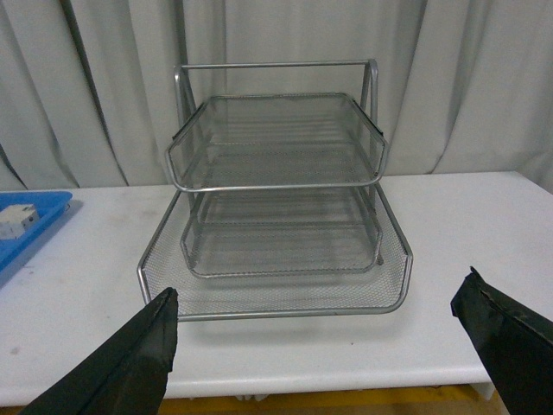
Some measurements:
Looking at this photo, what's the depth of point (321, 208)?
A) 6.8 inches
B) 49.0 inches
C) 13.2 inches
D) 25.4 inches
D
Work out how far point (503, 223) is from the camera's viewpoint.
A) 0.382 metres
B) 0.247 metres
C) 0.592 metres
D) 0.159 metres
C
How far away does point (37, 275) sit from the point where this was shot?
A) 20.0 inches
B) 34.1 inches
A
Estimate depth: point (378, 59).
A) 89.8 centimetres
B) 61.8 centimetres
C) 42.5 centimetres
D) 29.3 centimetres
B
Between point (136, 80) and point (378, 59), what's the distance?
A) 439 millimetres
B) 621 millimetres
A
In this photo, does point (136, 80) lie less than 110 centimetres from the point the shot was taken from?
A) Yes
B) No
A
